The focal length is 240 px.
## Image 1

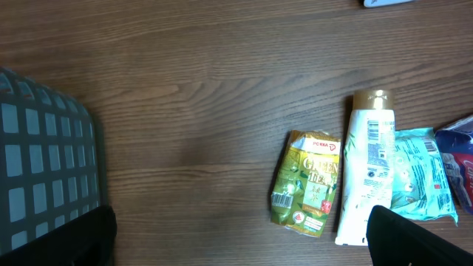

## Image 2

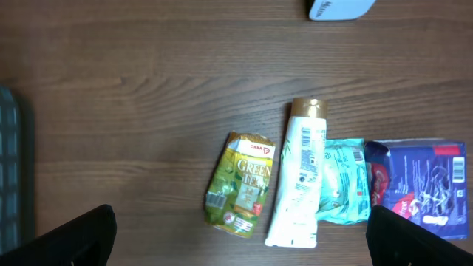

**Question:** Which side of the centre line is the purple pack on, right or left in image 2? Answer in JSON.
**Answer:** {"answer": "right"}

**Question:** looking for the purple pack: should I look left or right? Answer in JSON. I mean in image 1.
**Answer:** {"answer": "right"}

